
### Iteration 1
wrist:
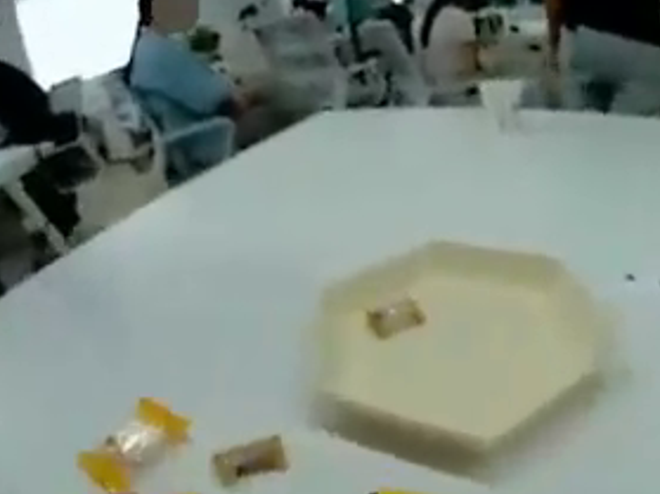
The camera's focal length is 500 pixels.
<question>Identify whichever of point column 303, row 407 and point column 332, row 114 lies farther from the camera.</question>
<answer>That's point column 332, row 114.</answer>
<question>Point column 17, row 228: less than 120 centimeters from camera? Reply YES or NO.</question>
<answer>NO</answer>
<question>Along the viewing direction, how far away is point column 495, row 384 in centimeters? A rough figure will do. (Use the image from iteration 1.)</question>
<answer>Point column 495, row 384 sits about 30 centimeters away.</answer>

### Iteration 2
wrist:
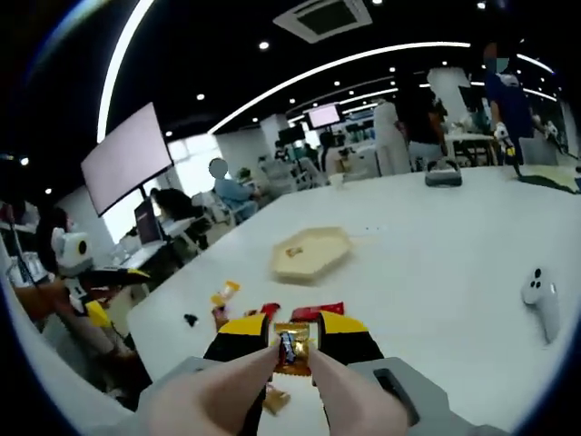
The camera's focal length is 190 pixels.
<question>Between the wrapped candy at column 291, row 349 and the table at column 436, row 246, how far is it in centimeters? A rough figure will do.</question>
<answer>I'd say 39 centimeters.</answer>
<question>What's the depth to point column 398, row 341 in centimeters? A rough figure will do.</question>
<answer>Close to 20 centimeters.</answer>
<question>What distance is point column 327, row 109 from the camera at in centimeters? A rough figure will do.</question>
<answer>Approximately 259 centimeters.</answer>

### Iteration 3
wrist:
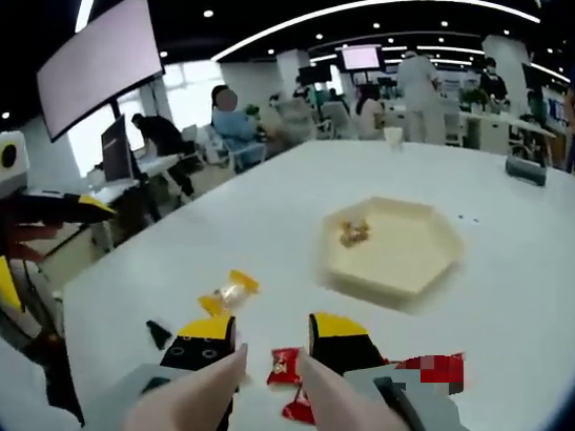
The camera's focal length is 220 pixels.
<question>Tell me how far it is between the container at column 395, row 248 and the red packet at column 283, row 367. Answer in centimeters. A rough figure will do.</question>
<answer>22 centimeters</answer>
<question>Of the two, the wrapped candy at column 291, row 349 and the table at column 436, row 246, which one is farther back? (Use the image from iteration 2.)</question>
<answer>The table is the more distant one.</answer>
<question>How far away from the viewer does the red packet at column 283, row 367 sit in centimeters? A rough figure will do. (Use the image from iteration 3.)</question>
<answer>Its depth is about 17 centimeters.</answer>
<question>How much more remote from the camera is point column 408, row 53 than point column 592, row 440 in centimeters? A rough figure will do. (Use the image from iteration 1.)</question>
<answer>About 187 centimeters.</answer>
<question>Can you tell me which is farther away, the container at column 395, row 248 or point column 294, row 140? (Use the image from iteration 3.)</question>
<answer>Point column 294, row 140 is deeper.</answer>
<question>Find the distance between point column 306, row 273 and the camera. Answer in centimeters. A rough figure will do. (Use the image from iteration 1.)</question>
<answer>That's 49 centimeters.</answer>
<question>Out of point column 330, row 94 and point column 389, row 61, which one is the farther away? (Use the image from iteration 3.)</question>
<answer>Point column 389, row 61 is further away.</answer>
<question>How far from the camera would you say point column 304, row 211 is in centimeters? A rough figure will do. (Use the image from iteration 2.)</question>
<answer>I'd estimate 84 centimeters.</answer>
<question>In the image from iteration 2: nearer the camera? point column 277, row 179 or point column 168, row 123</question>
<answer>Going with point column 277, row 179.</answer>
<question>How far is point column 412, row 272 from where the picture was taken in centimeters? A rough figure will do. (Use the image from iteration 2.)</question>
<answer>Its depth is about 30 centimeters.</answer>
